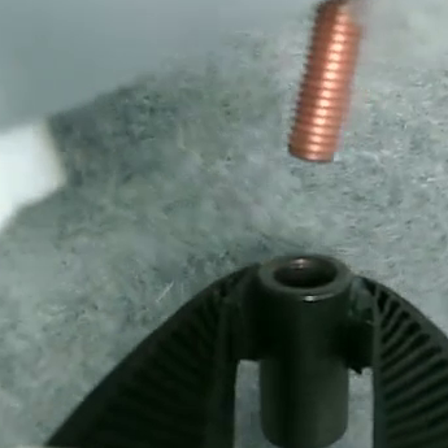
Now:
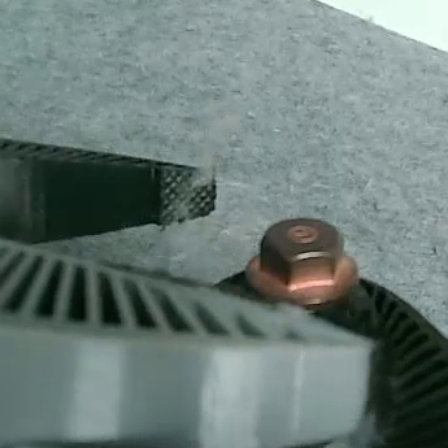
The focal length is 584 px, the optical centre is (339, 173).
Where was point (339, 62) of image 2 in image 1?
out of view
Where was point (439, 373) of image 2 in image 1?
on the gripper
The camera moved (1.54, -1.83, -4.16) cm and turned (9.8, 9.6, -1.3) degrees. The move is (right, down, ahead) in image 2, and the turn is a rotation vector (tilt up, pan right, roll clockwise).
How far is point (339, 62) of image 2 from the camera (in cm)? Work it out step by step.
Same point in image 1: out of view, so can't triangulate
Estimated depth ≈ 45.1 cm
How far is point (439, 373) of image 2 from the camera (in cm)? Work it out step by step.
Same point in image 1: it moves with the camera, so can't triangulate
Estimated depth ≈ 9.3 cm
